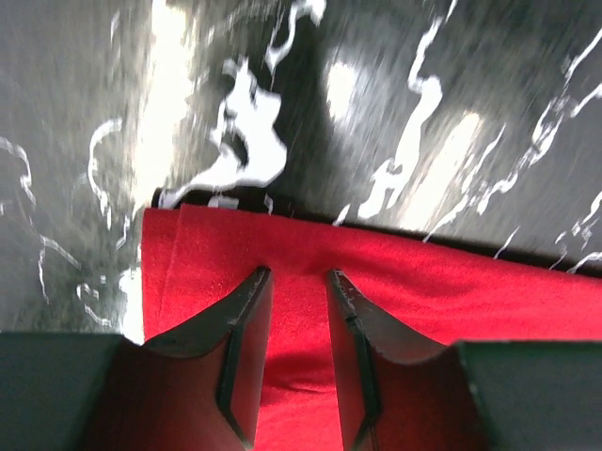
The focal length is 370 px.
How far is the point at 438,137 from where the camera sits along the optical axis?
0.417 ft

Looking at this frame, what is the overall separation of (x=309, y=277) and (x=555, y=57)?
0.377ft

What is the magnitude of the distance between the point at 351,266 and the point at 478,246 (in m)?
0.056

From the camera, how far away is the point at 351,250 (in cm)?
14.6

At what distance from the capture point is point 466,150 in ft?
0.429

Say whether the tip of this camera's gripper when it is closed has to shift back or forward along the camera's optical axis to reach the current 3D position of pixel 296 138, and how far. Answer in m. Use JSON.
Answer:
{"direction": "back", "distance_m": 0.027}

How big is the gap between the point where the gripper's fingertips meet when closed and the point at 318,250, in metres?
0.014

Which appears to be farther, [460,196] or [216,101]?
[460,196]

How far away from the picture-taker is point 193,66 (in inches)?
4.23

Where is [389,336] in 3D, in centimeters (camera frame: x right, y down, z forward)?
(1.9, 2.3, 8.0)

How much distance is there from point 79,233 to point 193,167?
2.02 inches

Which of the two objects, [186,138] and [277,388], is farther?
[277,388]

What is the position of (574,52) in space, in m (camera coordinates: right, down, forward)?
(0.087, -0.057, 0.116)

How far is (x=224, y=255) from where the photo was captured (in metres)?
0.141

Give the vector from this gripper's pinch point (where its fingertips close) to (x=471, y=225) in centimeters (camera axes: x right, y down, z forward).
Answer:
(7.1, -2.1, 0.0)

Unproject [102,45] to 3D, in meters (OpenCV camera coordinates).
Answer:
(-0.056, -0.052, 0.102)

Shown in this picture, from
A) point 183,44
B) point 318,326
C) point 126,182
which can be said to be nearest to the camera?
point 183,44

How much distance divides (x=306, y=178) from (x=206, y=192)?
0.036 m

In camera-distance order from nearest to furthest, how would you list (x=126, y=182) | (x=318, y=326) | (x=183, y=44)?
(x=183, y=44)
(x=126, y=182)
(x=318, y=326)

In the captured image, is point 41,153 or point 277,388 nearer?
point 41,153

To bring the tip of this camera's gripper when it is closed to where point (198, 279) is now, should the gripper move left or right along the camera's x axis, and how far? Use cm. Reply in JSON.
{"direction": "left", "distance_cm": 3.9}

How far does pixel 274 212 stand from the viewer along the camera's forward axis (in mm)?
137

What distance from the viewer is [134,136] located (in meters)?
0.117

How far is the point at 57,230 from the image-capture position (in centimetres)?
13.2

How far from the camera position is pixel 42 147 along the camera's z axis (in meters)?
0.116

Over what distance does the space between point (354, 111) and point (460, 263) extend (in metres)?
0.082

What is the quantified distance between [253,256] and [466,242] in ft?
0.292
